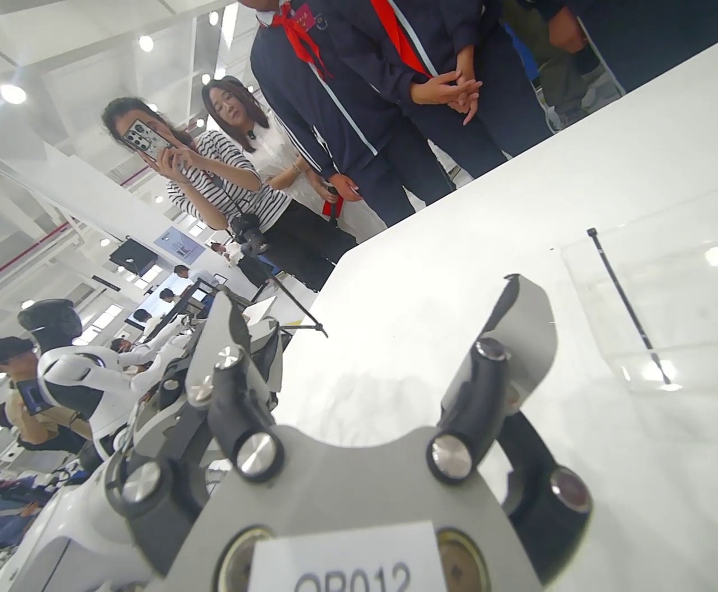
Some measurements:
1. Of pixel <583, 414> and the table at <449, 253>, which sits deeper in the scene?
table at <449, 253>
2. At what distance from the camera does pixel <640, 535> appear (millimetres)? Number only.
113
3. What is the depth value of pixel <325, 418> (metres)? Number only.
0.340
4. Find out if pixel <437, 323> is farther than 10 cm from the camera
Yes.
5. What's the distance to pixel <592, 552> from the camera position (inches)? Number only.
4.7
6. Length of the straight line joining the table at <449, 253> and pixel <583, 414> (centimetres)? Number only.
24.2
